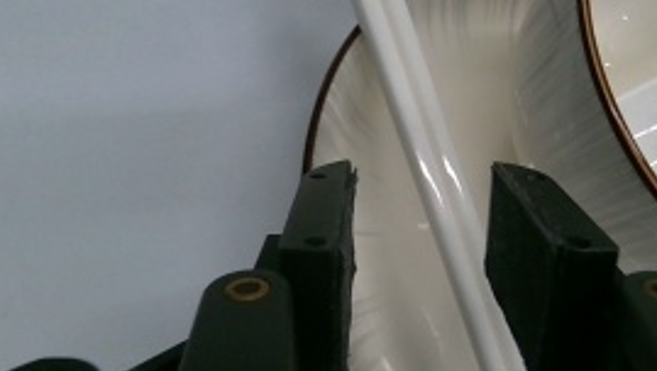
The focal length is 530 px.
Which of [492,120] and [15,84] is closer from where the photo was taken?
[15,84]

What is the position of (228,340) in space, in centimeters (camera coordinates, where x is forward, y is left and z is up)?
(6.3, 1.2, -1.8)

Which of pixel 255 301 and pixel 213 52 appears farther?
pixel 213 52

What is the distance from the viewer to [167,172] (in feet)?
0.512

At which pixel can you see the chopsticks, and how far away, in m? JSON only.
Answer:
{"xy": [426, 162], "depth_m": 0.129}

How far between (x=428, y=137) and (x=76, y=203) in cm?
9.6

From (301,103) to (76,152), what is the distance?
6.6 centimetres

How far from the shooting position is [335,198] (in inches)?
3.56

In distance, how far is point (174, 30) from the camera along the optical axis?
0.171 metres

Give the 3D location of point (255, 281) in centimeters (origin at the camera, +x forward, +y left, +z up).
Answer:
(7.4, 1.0, -1.3)

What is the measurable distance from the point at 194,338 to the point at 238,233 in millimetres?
91

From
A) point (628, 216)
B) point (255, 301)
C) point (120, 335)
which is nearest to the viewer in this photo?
point (255, 301)

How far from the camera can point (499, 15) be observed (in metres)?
0.178

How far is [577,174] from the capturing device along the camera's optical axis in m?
0.113

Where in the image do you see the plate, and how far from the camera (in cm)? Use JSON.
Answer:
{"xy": [421, 364], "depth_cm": 14.1}

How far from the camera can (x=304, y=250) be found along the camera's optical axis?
7.5 centimetres

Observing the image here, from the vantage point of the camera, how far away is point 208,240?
0.152 meters

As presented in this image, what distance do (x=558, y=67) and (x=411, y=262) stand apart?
2.66 inches

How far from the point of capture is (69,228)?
5.75 inches
